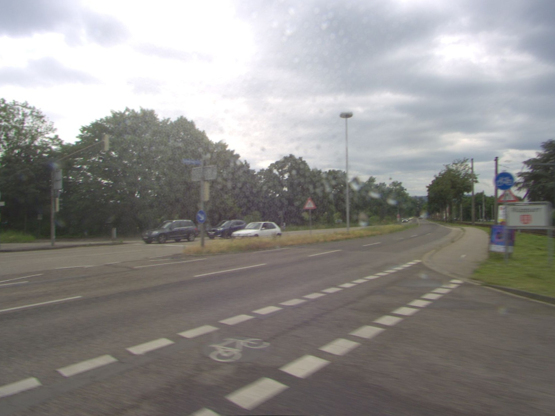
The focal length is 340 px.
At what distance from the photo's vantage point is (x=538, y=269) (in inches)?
349

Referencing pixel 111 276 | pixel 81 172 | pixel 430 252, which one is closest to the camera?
pixel 111 276

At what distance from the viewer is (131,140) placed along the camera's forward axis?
3443 centimetres

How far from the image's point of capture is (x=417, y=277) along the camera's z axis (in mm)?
8248

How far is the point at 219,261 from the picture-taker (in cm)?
1159

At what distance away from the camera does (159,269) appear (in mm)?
9655

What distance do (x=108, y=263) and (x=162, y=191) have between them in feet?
83.8

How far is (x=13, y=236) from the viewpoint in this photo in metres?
29.6

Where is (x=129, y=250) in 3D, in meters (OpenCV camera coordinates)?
(-7.37, 2.04, 16.70)

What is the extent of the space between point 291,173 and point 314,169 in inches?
472

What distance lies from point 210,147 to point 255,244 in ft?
97.7

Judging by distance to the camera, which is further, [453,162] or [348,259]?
[453,162]

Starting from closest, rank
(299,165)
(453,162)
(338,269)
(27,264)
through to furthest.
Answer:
(338,269)
(27,264)
(299,165)
(453,162)

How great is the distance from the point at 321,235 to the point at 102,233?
87.0 ft

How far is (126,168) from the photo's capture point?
33458 millimetres

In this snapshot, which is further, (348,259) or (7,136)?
(7,136)

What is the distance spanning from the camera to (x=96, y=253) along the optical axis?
49.3ft

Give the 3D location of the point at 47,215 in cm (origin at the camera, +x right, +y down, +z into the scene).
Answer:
(-2557, 85, 3706)

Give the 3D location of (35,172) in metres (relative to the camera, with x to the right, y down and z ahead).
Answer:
(-24.80, -3.48, 34.13)

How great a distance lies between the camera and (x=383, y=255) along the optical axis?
1321cm

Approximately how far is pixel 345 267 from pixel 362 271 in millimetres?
714

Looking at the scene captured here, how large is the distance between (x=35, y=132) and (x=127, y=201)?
62.1 ft
